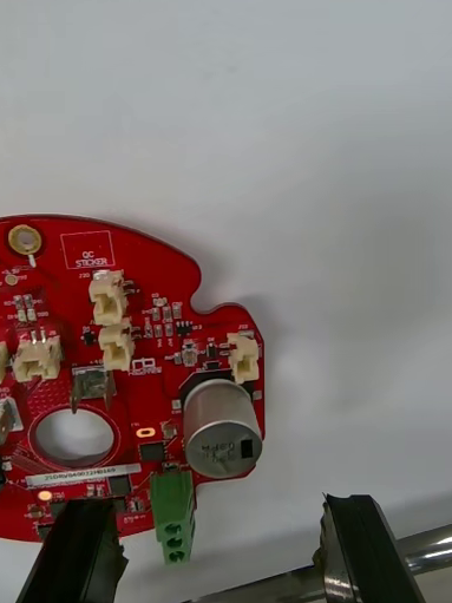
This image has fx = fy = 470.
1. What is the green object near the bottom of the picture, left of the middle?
It is a green terminal block connector.
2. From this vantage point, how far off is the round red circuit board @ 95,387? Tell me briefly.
I'd say 10 centimeters.
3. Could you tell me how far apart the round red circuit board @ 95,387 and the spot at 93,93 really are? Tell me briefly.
That's roughly 6 centimeters.
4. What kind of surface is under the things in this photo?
They are on a plain, smooth white surface.
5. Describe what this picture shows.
A red circuit board with cream connectors, a silver cylindrical component and a green terminal block lies on a white surface, with dark gripper fingers at the bottom edge.
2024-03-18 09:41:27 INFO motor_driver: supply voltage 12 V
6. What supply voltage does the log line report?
12 V
